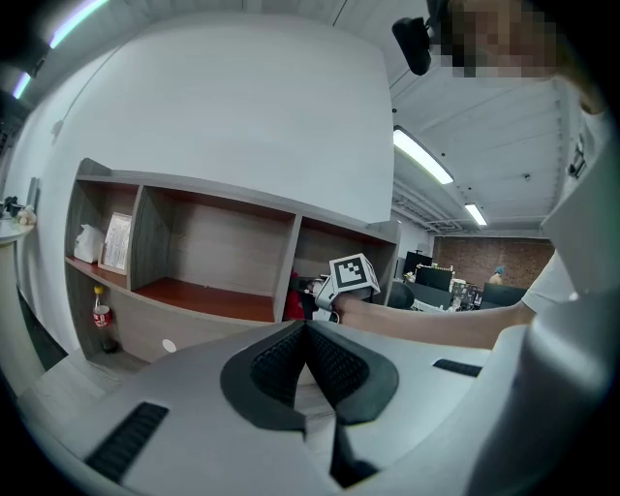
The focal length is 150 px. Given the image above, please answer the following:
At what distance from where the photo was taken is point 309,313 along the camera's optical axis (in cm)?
29.6

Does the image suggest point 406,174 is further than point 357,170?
Yes

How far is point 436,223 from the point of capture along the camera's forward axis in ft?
12.291

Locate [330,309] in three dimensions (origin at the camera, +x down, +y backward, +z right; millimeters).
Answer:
(113, -249, 39)

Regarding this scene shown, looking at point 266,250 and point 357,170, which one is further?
point 357,170

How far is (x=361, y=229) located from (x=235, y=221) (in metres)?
0.301

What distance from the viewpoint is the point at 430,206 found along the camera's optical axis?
10.027ft

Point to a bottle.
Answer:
[101, 325]

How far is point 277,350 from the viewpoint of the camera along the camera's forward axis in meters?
0.072

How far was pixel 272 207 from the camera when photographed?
241 millimetres

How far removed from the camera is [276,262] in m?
0.378

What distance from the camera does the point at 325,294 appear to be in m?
0.249

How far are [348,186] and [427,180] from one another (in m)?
3.017

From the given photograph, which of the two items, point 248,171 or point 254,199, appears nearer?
point 254,199

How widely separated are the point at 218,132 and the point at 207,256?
0.346 meters

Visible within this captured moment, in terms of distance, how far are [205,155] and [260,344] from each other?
45.3cm

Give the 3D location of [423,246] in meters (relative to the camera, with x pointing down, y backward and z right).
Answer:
(-0.012, -4.151, 3.850)

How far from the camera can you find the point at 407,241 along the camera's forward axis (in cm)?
403.3
